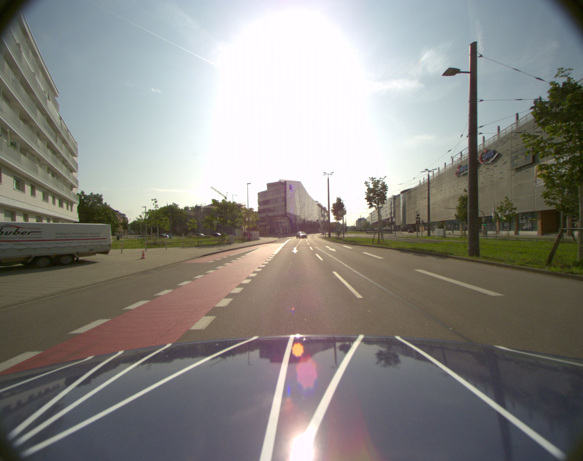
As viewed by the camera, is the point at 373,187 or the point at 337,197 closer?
the point at 373,187

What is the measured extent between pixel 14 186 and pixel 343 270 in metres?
27.4

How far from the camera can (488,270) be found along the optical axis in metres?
7.28

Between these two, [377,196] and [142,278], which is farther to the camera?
[377,196]

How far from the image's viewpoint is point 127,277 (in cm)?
857

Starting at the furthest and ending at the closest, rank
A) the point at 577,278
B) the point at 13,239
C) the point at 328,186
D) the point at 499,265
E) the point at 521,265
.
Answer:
1. the point at 328,186
2. the point at 13,239
3. the point at 499,265
4. the point at 521,265
5. the point at 577,278

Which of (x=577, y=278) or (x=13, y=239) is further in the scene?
(x=13, y=239)

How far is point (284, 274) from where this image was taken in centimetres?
808

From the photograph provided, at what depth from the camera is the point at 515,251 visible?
1339cm

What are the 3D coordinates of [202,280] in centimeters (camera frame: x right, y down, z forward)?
(-334, 176, 755)

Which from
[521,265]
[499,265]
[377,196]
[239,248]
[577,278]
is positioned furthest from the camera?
[239,248]

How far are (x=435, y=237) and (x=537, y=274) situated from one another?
99.1 ft

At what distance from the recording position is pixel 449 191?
78.4 metres

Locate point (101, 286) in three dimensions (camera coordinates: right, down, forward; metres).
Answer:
(-6.69, 1.88, 7.18)

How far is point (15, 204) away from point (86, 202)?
4114 centimetres

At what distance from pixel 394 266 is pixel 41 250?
15.6m

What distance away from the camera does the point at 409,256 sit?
11.3m

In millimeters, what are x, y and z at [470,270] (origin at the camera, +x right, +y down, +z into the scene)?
(6515, 1367, 7500)

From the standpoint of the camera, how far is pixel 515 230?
43.4 m

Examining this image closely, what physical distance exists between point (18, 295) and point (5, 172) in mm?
18739

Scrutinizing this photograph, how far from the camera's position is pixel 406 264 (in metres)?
9.17

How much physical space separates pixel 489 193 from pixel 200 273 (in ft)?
224

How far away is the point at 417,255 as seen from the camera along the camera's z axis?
11672 mm
